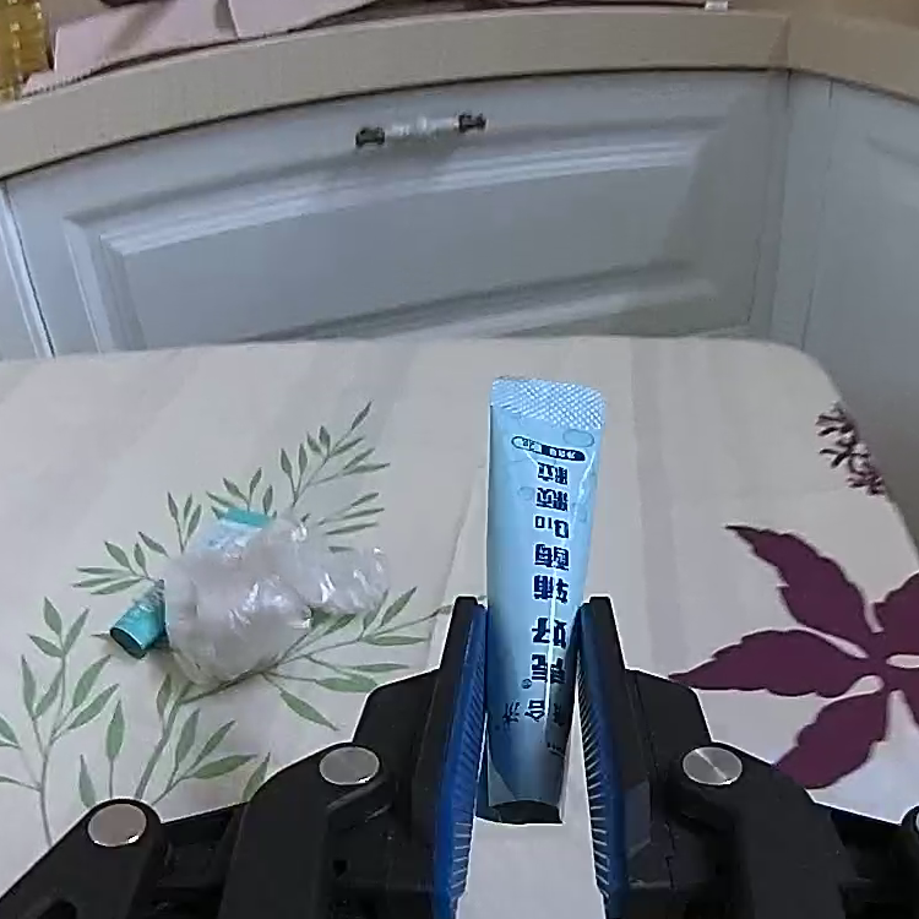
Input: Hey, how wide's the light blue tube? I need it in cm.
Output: 1.6 cm
